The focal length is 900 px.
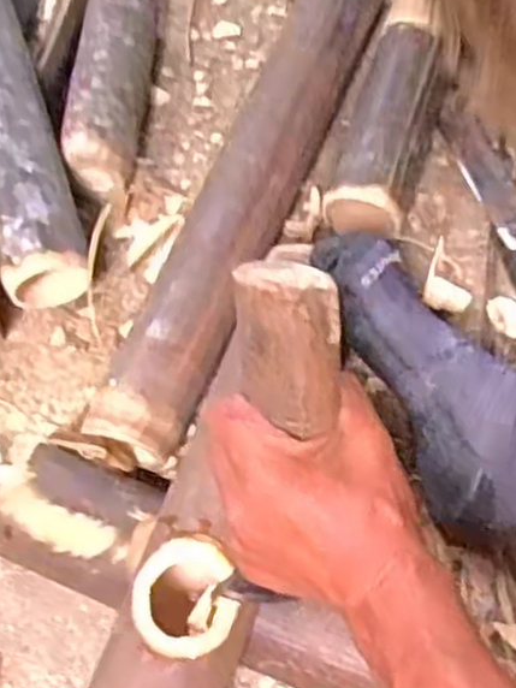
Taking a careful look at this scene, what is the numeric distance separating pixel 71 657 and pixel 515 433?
314 mm

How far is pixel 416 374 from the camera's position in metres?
0.56

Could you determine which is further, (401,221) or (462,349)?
(401,221)

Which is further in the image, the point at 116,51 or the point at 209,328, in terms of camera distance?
the point at 116,51

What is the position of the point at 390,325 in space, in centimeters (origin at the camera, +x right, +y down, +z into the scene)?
(8.1, -1.1, 55.0)

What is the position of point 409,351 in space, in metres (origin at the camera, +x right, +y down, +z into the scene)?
(0.093, 0.005, 0.554)

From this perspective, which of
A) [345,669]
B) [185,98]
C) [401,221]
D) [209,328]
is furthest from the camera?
[185,98]

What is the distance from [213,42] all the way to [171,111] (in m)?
0.08

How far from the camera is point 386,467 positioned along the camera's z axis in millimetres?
437

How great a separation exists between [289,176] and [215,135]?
105 millimetres

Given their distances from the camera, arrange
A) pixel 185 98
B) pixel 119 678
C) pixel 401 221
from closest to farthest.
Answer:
1. pixel 119 678
2. pixel 401 221
3. pixel 185 98

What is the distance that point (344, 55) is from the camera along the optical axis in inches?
29.07

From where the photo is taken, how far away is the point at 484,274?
0.69 metres

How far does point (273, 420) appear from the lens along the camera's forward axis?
433 mm

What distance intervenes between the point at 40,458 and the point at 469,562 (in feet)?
0.97

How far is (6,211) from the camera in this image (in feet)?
2.07

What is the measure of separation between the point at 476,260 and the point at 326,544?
13.66 inches

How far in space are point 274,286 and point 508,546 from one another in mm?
311

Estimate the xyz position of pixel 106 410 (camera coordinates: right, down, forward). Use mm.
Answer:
(-97, 43, 580)

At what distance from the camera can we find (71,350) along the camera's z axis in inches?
26.05

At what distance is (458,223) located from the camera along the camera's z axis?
71.4 cm

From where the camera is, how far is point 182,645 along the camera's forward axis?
19.10 inches

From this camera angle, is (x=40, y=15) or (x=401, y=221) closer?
(x=401, y=221)
